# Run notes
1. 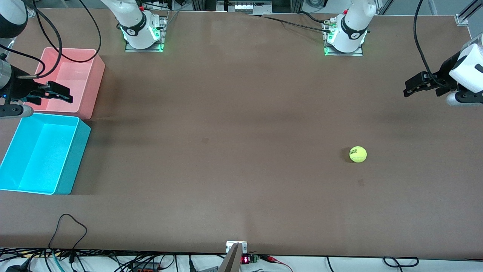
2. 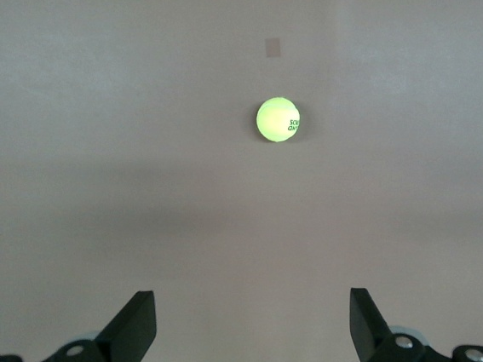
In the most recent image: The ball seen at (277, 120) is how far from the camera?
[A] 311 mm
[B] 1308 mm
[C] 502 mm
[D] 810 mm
C
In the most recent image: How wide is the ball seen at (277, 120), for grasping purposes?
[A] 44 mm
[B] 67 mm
B
